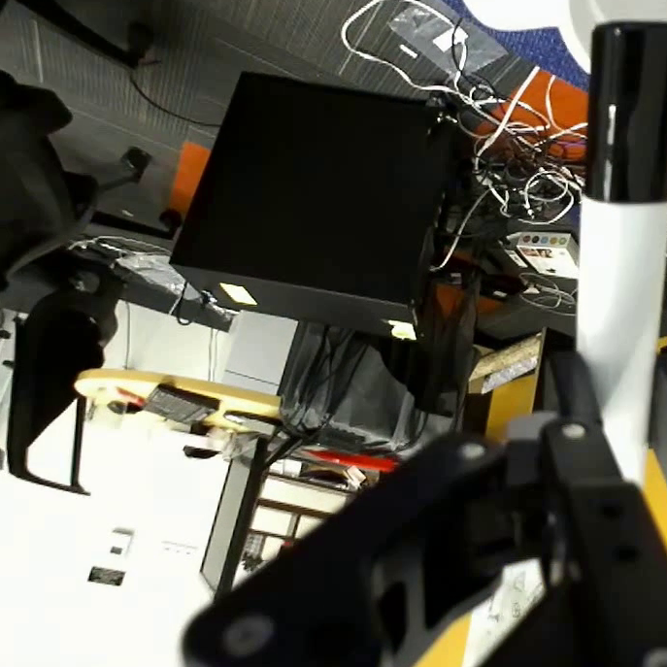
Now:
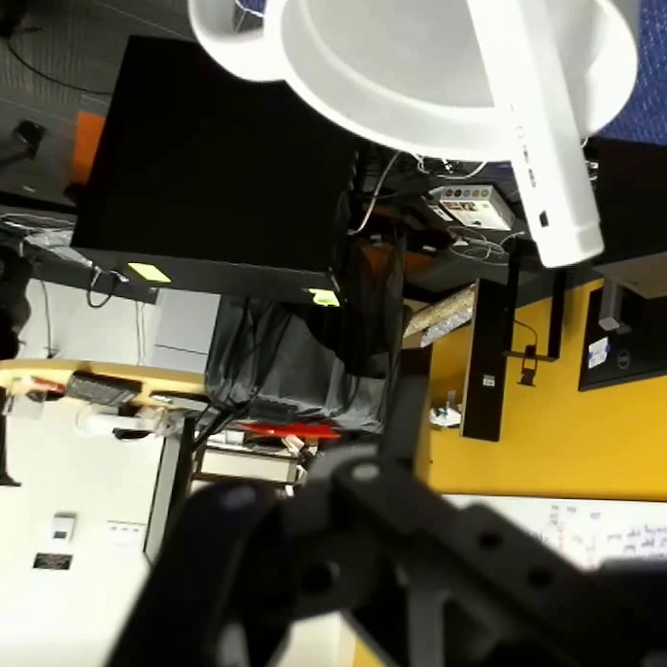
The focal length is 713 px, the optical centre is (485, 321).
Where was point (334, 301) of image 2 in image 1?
[411, 334]
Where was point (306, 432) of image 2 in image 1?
[369, 465]
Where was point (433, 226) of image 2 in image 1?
[506, 272]
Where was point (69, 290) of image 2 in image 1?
[150, 313]
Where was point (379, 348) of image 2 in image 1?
[446, 387]
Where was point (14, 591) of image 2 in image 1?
[65, 603]
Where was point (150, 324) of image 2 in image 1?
[222, 351]
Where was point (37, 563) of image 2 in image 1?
[92, 576]
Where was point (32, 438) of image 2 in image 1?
[104, 450]
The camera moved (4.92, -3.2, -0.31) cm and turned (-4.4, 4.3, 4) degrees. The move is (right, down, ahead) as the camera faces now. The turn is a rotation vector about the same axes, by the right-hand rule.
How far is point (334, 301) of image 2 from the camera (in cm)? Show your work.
In image 1: (411, 334)
Lens distortion: small
Without the rotation = (411, 334) rotated by (4.4, -4.3, -4) degrees = (355, 286)
Shift in x = 355 − 334 = 21 px
Pixels from centre = 355 − 485 = -130 px
Depth = (focal length × move right − pixels from centre × move ahead) ÷ shift = (713 × 4.92 − (-130) × (-0.31)) ÷ 21 = (3507.96 − 40.3) ÷ 21 = 3467.66 ÷ 21 = 165.1 cm
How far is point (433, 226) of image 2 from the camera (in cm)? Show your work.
In image 1: (506, 272)
Lens distortion: small
Without the rotation = (506, 272) rotated by (4.4, -4.3, -4) degrees = (447, 217)
Shift in x = 447 − 433 = 14 px
Pixels from centre = 447 − 485 = -38 px
Depth = (focal length × move right − pixels from centre × move ahead) ÷ shift = (713 × 4.92 − (-38) × (-0.31)) ÷ 14 = (3507.96 − 11.78) ÷ 14 = 3496.18 ÷ 14 = 249.7 cm
